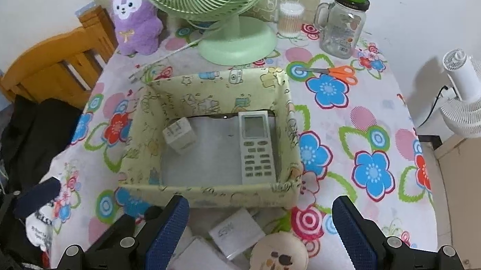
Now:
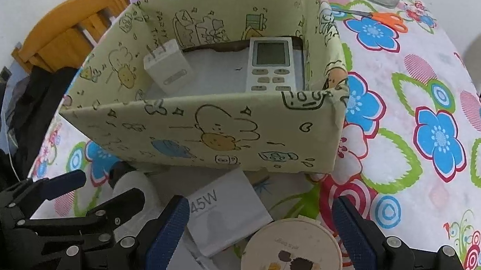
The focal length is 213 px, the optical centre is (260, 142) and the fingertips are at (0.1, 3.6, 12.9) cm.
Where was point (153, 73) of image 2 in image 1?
[174, 145]
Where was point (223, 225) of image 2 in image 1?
[238, 241]
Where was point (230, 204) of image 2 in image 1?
[241, 229]
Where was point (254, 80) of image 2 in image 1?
[246, 151]
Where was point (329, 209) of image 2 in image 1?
[297, 225]
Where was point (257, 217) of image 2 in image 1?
[256, 235]
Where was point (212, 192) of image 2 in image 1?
[230, 224]
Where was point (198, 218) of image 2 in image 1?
[223, 239]
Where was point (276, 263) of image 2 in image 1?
[270, 259]
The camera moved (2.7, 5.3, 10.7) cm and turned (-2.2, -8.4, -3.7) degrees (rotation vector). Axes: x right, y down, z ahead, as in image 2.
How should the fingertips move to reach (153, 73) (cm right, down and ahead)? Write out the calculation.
Same point in image 1: (174, 145)
Lens distortion: too large to triangulate
Estimated depth: about 18.0 cm
Right of the camera: about -10.3 cm
Down from the camera: about -6.6 cm
From the fingertips = (right, down, depth) - fingertips = (-10.3, -6.6, 18.0) - (0.1, 3.6, 12.9) = (-10.4, -10.2, 5.1) cm
Would closing now pinch that exact spot? no
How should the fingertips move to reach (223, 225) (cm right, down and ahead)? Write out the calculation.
Same point in image 1: (238, 241)
Lens distortion: small
Corrected for the turn = (238, 241) rotated by (2.2, 8.4, 3.7) degrees = (263, 230)
Shift in x = 263 - 223 = 40 px
Pixels from centre = 263 - 260 = 3 px
Depth = (focal length * move right - pixels from centre * move ahead) / shift = (213 * 2.7 - 3 * 10.7) / 40 = (575.1 - 32.1) / 40 = 543 / 40 = 13.6 cm
Right of the camera: about -2.5 cm
Down from the camera: about 5.7 cm
From the fingertips = (right, down, depth) - fingertips = (-2.5, 5.7, 13.6) - (0.1, 3.6, 12.9) = (-2.6, 2.1, 0.7) cm
Would closing now pinch that exact spot? no
